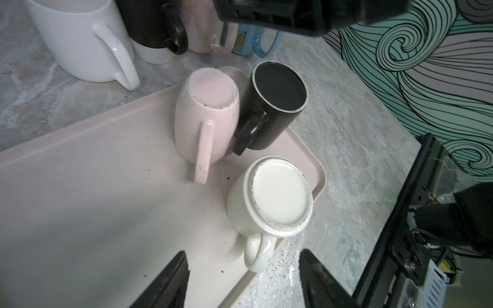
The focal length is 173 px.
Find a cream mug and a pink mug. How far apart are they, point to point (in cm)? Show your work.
Cream mug: pixel (277, 194), depth ≈ 17.8 cm
Pink mug: pixel (203, 127), depth ≈ 17.4 cm
Gap in the image plane ≈ 9.9 cm
Depth gap = 17.8 - 17.4 = 0.4 cm
Total distance = sqrt(gap in the image plane^2 + depth gap^2) = sqrt(9.9^2 + 0.4^2) = 9.9 cm
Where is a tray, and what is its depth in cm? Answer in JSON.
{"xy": [80, 199], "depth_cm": 19.0}
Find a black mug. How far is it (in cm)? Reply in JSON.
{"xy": [275, 118], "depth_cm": 21.0}
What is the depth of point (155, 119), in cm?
25.3
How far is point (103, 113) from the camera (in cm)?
22.2
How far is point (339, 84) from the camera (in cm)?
44.4
